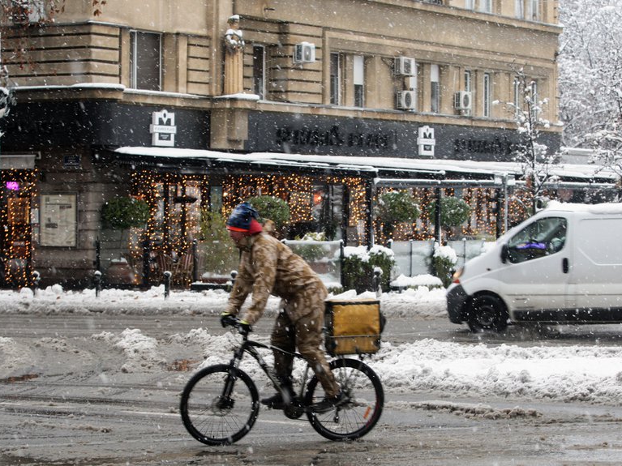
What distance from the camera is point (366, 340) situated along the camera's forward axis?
9.43 metres

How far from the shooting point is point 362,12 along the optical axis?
3889 cm

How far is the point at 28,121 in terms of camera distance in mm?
32520

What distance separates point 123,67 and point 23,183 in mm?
4097

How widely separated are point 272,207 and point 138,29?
6367 mm

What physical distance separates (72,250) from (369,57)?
12.2 meters

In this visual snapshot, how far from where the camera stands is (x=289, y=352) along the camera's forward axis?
9421mm

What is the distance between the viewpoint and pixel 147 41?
111 feet

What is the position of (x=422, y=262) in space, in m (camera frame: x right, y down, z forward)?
(2.63, 0.69, 30.13)

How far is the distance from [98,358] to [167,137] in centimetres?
1792

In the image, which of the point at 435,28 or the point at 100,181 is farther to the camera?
the point at 435,28

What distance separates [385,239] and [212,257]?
29.1 feet

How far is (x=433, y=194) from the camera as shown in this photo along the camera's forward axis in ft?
136

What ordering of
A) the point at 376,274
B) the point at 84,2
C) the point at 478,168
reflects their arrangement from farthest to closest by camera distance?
the point at 478,168
the point at 84,2
the point at 376,274

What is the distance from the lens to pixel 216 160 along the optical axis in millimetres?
31893

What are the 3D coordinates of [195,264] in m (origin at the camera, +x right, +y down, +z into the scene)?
(-2.60, 0.72, 28.92)

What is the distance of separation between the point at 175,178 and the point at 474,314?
16.0 m

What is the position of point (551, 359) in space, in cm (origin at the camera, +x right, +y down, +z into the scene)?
(271, 143, 1444)

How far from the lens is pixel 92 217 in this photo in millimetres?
32374

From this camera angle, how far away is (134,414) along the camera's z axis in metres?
11.2

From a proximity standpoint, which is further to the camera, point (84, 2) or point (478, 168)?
point (478, 168)

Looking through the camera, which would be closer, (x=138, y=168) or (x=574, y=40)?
(x=138, y=168)

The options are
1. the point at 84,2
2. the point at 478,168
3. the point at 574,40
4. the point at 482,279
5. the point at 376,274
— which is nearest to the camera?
the point at 482,279
